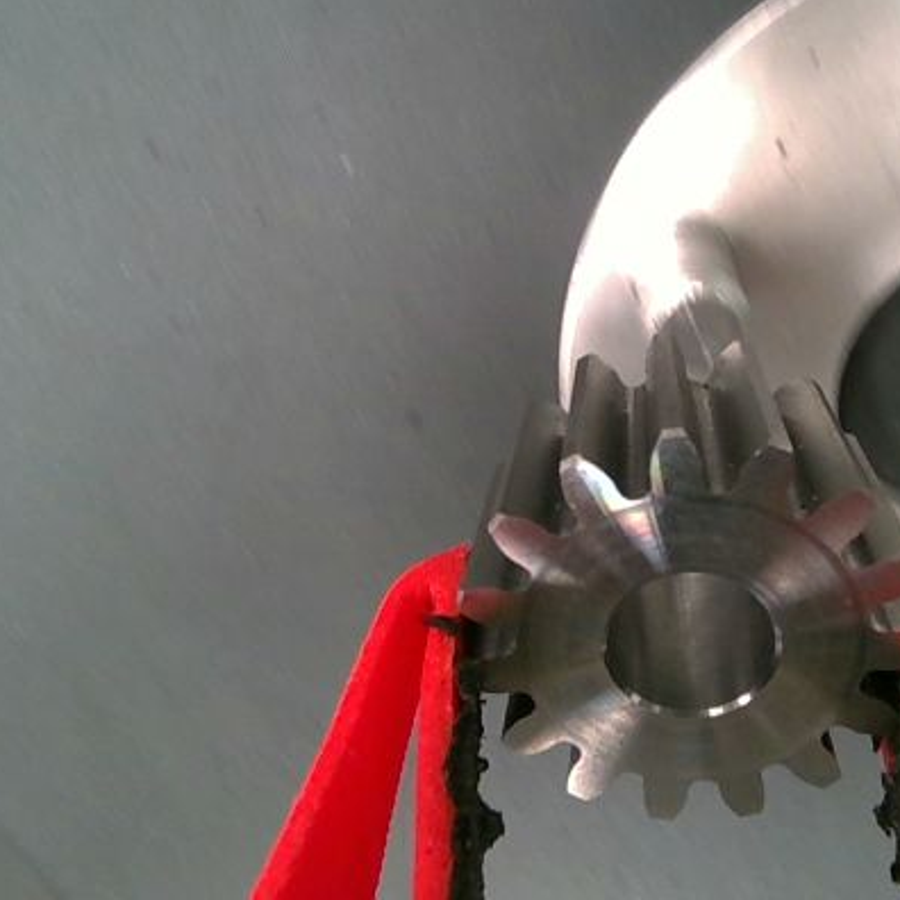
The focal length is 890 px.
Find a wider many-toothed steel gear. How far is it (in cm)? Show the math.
Position in the image: (692, 610)
Edges: (593, 357), (760, 769)
Size in pixels = √((760 - 593)² + (769 - 357)²) = 445 px
Real size ≈ 4.2 cm
Distance = focal length × real size / size in pixels = 890 × 4.2 / 445 = 8.4 cm
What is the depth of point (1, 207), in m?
0.146
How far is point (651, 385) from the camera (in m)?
0.084
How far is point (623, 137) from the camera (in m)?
0.138
